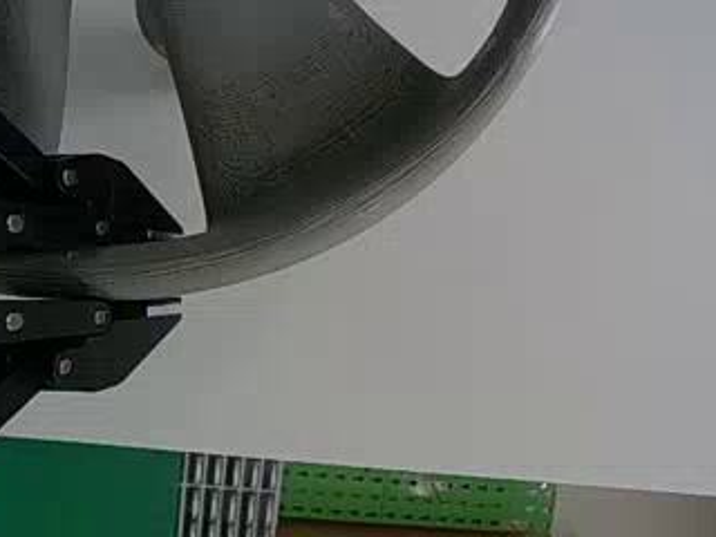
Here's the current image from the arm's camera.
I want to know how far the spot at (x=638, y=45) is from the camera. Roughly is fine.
Approximately 14 inches
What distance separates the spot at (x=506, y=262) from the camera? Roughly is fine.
Approximately 14 inches
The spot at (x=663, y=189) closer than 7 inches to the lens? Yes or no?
No
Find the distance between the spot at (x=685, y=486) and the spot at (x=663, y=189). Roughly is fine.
Approximately 10 inches
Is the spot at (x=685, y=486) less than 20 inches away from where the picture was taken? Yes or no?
Yes
